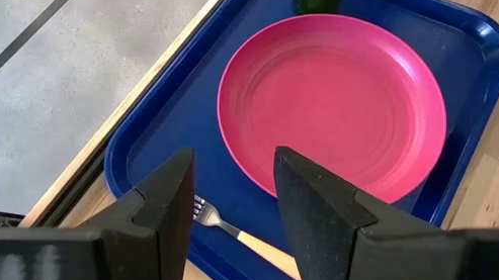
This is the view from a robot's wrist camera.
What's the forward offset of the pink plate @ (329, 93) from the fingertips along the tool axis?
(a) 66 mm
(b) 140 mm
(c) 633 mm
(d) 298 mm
d
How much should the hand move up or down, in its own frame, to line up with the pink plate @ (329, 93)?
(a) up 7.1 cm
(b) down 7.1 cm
b
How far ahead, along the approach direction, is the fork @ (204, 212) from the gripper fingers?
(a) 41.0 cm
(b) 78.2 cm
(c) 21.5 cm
c
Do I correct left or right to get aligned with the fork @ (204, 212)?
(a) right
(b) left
b
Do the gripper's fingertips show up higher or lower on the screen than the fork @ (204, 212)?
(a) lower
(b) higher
b
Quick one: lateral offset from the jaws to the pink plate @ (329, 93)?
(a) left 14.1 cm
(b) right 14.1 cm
b
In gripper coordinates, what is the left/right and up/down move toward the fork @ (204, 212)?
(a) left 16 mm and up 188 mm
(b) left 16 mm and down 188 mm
b
